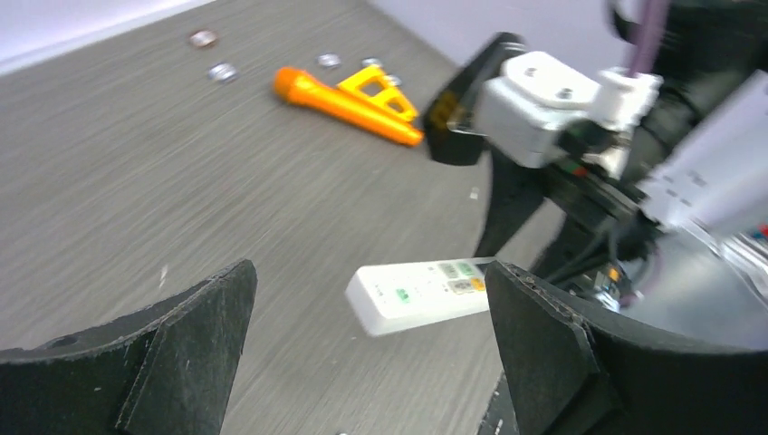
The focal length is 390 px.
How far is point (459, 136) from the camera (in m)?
0.603
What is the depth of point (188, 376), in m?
0.092
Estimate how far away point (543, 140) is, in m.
0.165
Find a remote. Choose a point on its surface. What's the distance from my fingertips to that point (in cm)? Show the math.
Where the fingertips would meet: pixel (375, 267), depth ≈ 14.9 cm
Remote: pixel (421, 294), depth ≈ 22.5 cm
Forward = object depth - fingertip depth = 22.5 - 14.9 = 7.6 cm
Right of the fingertips ≈ 2.5 cm
Down from the fingertips ≈ 2.5 cm
Total distance = sqrt(forward^2 + right^2 + down^2) = sqrt(7.6^2 + 2.5^2 + 2.5^2) = 8.4 cm
